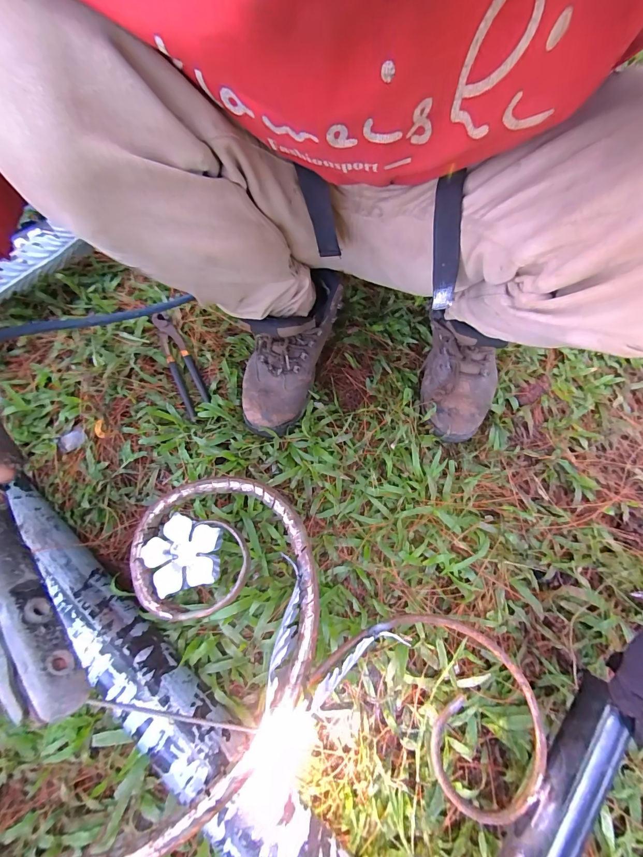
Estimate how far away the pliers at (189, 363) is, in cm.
58.0
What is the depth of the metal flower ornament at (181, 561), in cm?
37.2
